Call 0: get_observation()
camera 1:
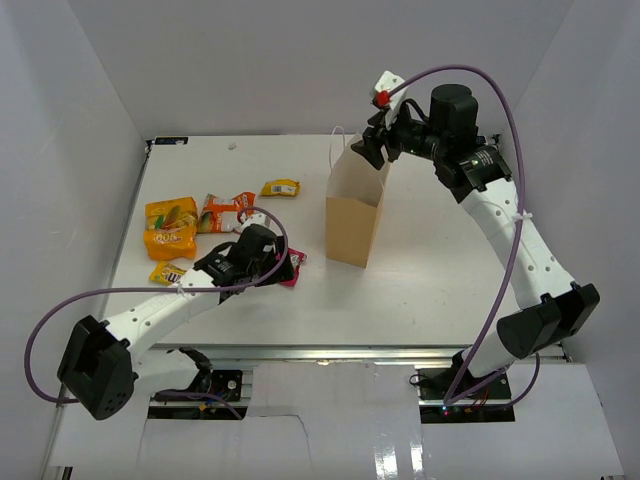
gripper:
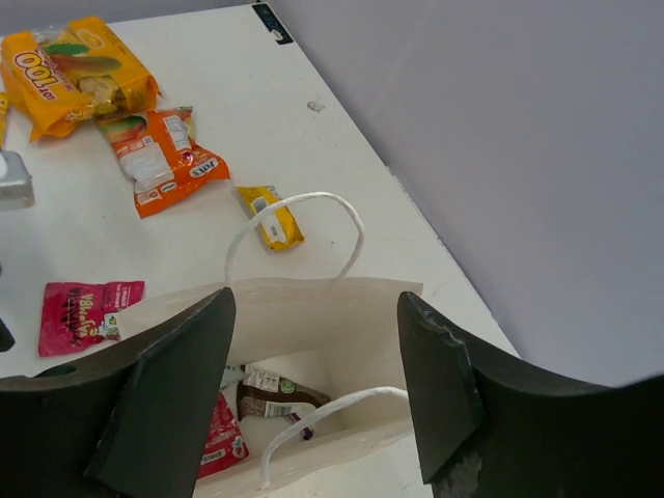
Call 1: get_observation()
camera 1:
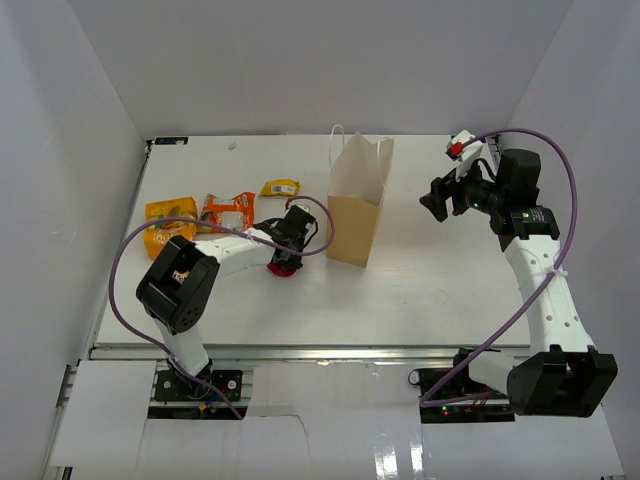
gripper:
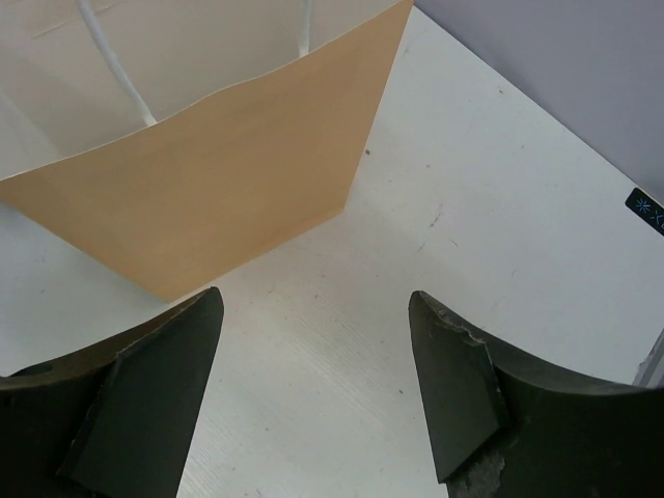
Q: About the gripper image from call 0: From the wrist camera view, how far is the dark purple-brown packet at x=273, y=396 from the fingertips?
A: 36.5cm
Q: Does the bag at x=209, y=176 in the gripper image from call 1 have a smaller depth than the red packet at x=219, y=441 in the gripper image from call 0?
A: yes
